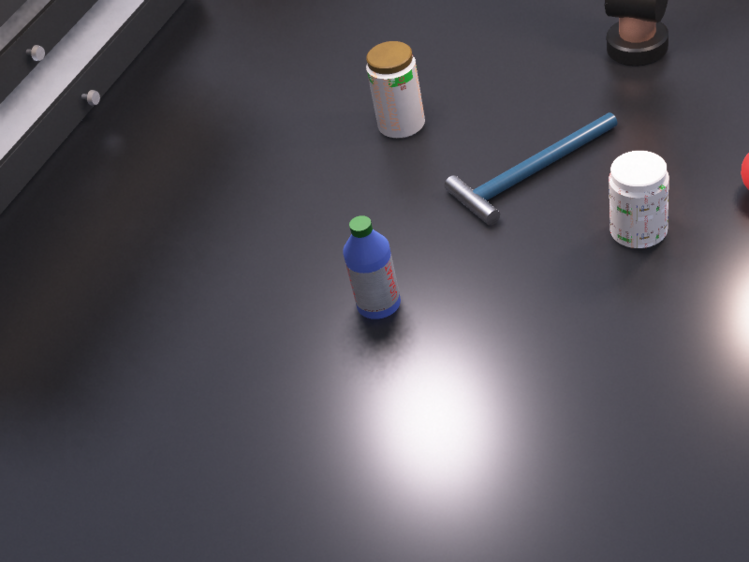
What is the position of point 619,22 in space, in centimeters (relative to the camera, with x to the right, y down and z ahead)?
(41.8, -44.1, 197.2)

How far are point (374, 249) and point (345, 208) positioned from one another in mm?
274

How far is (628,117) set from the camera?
1.882m

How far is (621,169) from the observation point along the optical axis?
5.294 ft

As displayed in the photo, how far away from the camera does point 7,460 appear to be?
1.586 metres

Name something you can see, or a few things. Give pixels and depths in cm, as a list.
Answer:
- hammer (523, 170): 180.0 cm

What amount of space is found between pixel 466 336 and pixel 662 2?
71.5 cm

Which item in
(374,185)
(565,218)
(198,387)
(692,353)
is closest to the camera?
(692,353)

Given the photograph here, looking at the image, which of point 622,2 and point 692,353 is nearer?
point 692,353

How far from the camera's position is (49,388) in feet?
5.473

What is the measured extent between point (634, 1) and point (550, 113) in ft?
0.745

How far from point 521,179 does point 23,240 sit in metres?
0.823

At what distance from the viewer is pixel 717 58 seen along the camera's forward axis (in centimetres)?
195.3

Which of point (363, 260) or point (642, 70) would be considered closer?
point (363, 260)

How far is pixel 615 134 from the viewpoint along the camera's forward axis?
185.8 cm

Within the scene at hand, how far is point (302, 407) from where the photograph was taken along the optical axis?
1.566 meters

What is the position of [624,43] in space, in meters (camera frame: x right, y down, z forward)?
(0.427, -0.404, 1.966)

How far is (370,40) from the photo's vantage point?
85.06 inches
